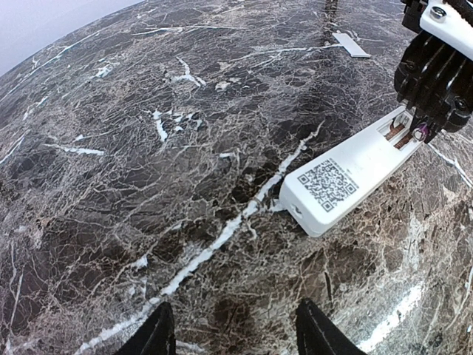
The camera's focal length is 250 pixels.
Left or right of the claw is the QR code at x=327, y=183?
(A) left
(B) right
B
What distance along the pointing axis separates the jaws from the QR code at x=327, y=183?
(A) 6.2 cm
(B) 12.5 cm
A
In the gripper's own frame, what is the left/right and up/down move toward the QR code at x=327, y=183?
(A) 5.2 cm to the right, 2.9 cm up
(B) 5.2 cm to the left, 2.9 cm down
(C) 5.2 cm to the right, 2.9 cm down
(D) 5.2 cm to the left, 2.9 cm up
A
